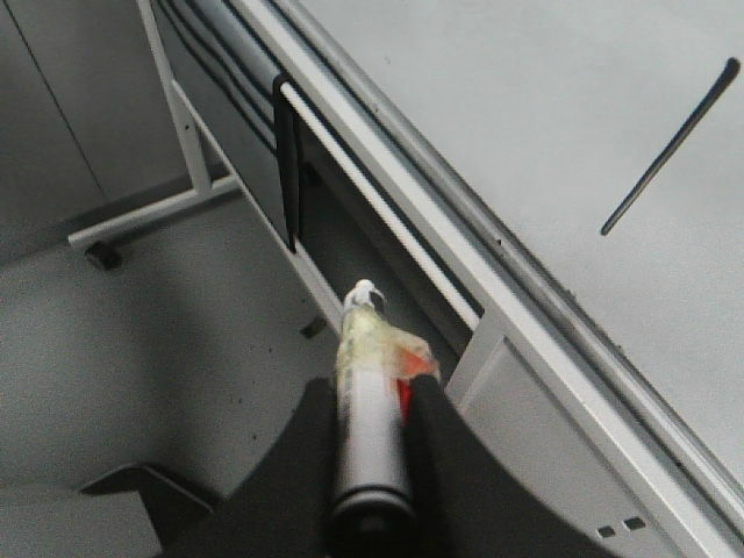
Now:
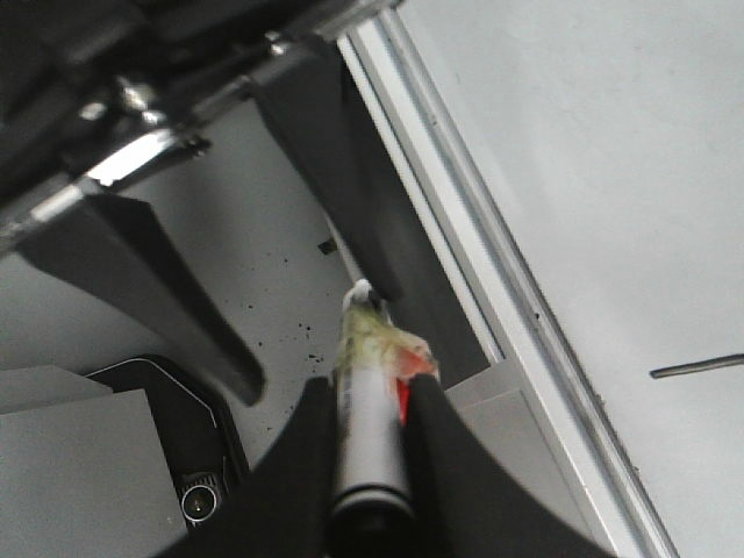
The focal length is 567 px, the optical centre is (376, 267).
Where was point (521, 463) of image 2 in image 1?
[526, 434]
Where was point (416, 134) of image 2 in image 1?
[366, 129]
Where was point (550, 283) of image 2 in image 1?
[502, 200]
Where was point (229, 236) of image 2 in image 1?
[212, 332]
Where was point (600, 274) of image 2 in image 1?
[538, 162]
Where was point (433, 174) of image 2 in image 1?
[386, 159]
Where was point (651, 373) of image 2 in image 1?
[601, 232]
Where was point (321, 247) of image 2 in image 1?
[304, 332]
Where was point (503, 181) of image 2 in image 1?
[444, 125]
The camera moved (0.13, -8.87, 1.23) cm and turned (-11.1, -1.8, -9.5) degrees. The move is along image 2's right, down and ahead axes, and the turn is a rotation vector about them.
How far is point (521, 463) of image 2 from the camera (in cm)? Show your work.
Same point in image 1: (526, 434)
Lens distortion: small
Corrected for the turn = (526, 434) rotated by (11.1, 1.8, 9.5) degrees = (519, 344)
Shift in y = 344 - 463 = -119 px
Pixels from centre = 344 - 267 = 77 px
Depth = (focal length * move down - pixels from centre * move ahead) / shift = (567 * (-8.87) - 77 * 1.23) / (-119) = (-5029.29 - 94.71) / (-119) = -5124 / (-119) = 43.1 cm
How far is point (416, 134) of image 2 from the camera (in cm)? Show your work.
Same point in image 1: (366, 129)
Lens distortion: small
Corrected for the turn = (366, 129) rotated by (11.1, 1.8, 9.5) degrees = (418, 7)
Shift in y = 7 - 134 = -127 px
Pixels from centre = 7 - 267 = -260 px
Depth = (focal length * move down - pixels from centre * move ahead) / shift = (567 * (-8.87) - (-260) * 1.23) / (-127) = (-5029.29 - (-319.8)) / (-127) = -4709.49 / (-127) = 37.1 cm
